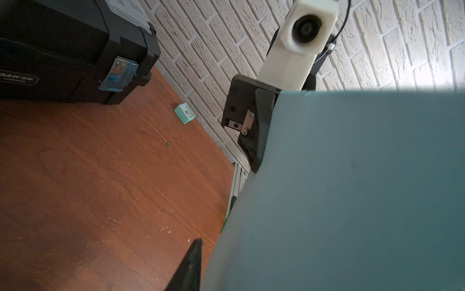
Robot self-check: advance 70cm in gripper direction; still short of the loose green paperclip at <169, 143>? no
Which direction, left or right, aligns the end effector with the loose green paperclip at <169, 143>? left
